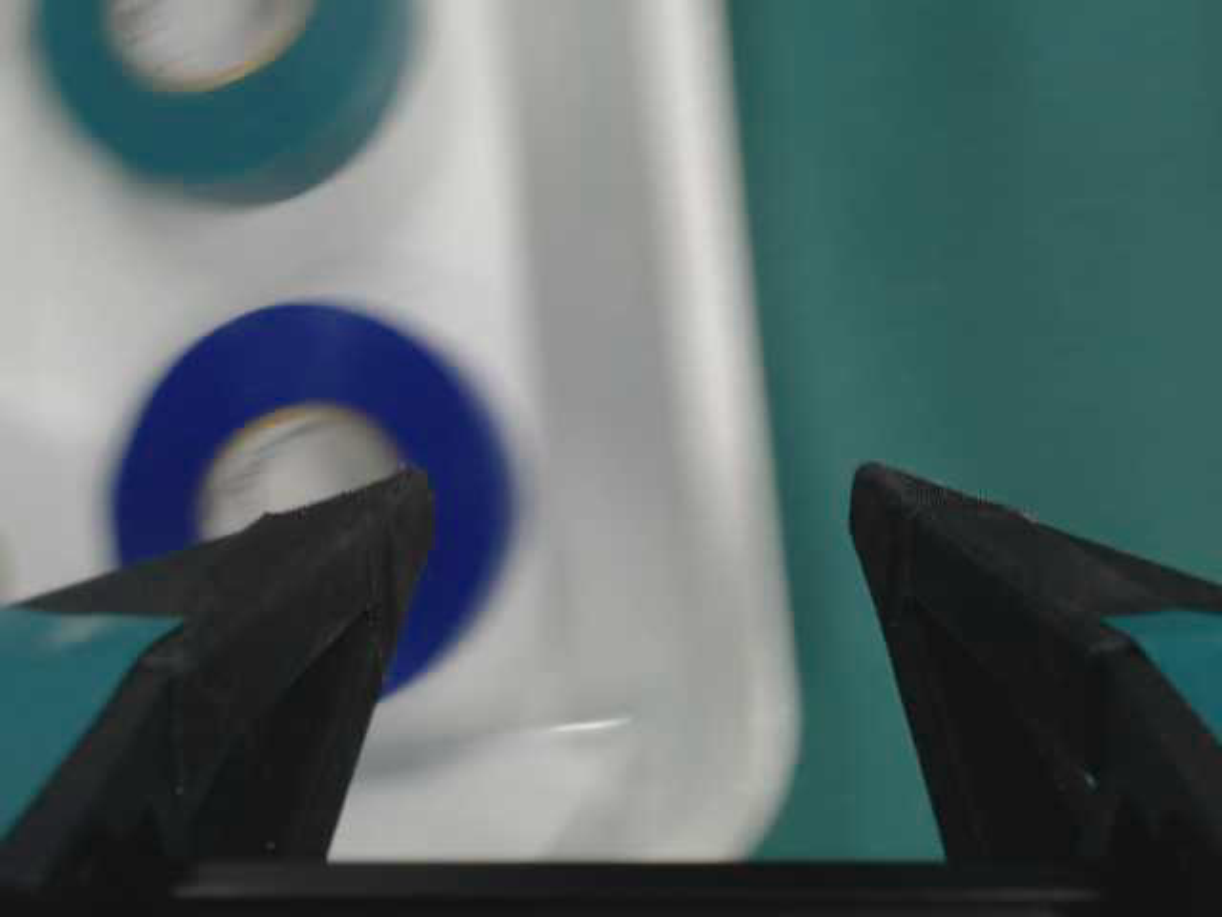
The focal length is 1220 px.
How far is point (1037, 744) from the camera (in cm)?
12.8
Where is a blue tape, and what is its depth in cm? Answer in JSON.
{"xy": [291, 354], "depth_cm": 22.3}
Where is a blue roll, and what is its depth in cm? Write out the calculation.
Location: (256, 128)
Opposite edges: (63, 101), (390, 101)
Apparent size = 390 - 63 = 327 px
Actual size ≈ 6.5 cm
Distance = focal length * actual size / apparent size = 1220 * 6.5 / 327 = 24.3 cm
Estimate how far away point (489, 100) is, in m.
0.239
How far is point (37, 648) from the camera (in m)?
0.098
